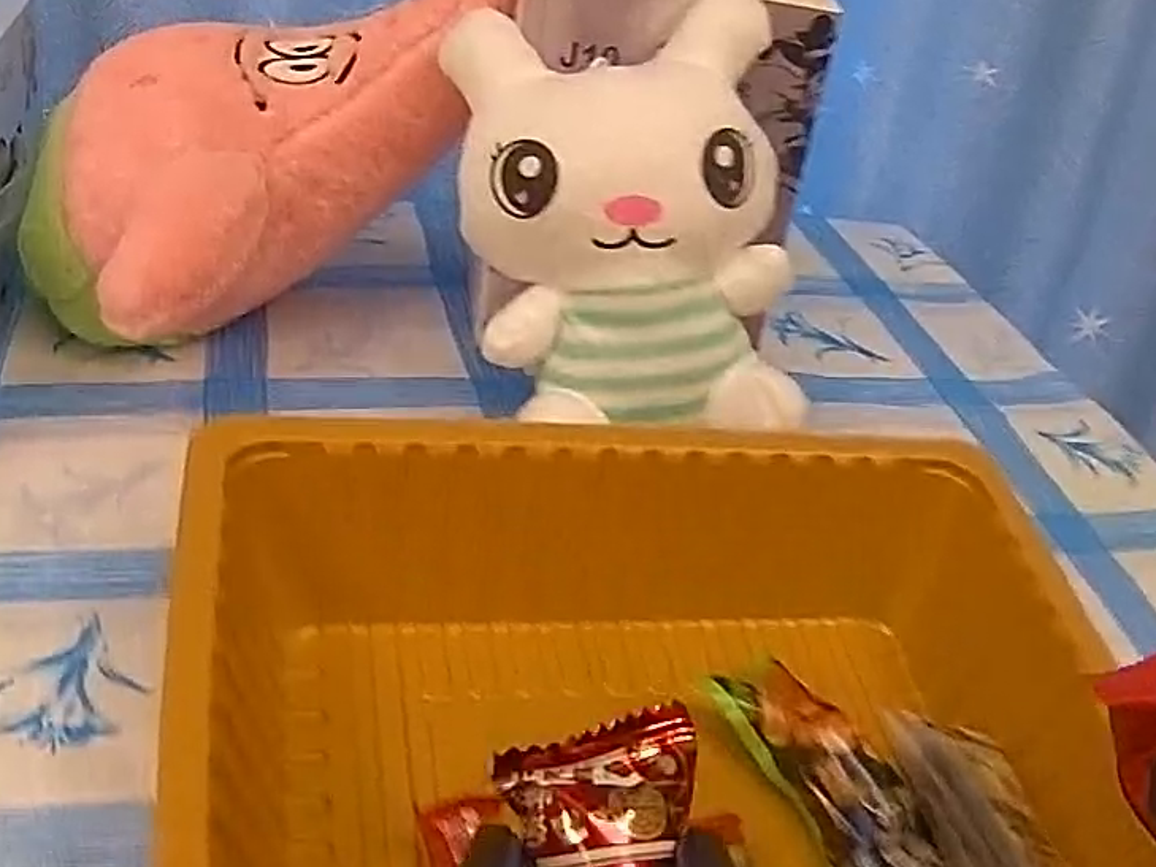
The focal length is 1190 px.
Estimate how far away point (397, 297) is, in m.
0.567
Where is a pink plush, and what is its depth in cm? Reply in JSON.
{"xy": [208, 160], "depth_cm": 43.8}
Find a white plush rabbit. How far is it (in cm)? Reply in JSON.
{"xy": [622, 189], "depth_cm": 41.7}
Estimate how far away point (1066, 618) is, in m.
0.358
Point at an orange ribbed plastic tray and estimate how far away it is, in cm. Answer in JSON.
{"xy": [394, 604], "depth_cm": 38.6}
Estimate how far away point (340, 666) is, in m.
0.373
